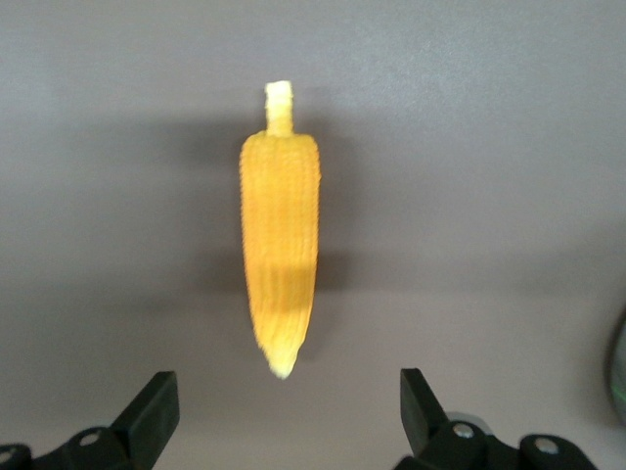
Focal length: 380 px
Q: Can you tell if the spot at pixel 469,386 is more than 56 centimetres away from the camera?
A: no
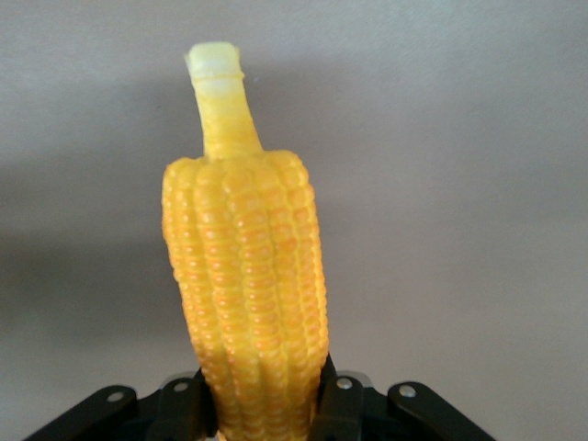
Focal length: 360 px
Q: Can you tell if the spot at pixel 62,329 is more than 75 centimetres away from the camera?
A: no
